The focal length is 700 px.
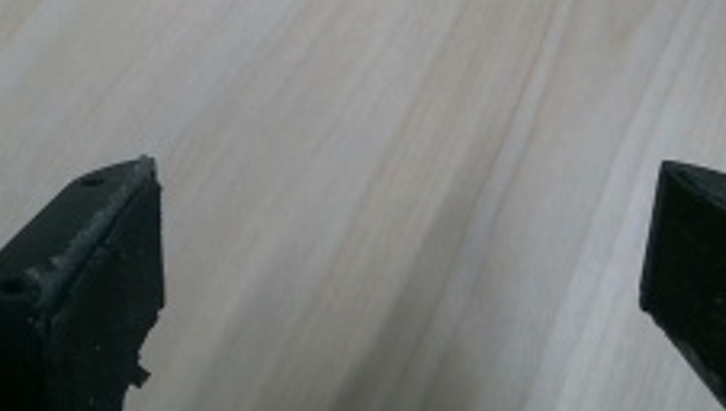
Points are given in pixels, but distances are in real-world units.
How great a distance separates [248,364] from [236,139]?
0.046 meters

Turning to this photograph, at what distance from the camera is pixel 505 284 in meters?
0.145

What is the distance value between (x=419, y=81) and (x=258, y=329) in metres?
0.065

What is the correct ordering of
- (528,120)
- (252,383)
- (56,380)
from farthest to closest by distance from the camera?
(528,120) → (252,383) → (56,380)

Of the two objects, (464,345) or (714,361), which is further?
(464,345)

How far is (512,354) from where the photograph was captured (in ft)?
0.462

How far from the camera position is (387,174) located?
149 millimetres

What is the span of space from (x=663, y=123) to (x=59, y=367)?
14.2cm

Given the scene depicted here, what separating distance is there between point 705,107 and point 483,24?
5.6 centimetres

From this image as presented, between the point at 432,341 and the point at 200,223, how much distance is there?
0.052 meters

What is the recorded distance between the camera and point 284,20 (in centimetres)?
15.7

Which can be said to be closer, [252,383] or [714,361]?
[714,361]

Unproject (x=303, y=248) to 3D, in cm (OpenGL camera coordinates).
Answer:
(-1.2, -0.9, -14.1)

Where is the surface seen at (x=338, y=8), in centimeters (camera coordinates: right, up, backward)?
(-0.6, 4.6, -16.0)

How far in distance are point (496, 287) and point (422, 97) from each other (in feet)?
0.146

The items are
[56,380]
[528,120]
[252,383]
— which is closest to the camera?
[56,380]

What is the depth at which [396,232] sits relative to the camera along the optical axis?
0.476 ft

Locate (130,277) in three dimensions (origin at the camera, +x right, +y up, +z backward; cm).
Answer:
(-2.7, -0.8, -8.1)

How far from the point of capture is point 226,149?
14.5 cm

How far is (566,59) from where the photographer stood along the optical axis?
6.46 inches

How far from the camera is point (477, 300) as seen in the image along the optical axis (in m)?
0.143

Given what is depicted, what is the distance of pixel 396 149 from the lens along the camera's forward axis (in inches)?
5.94
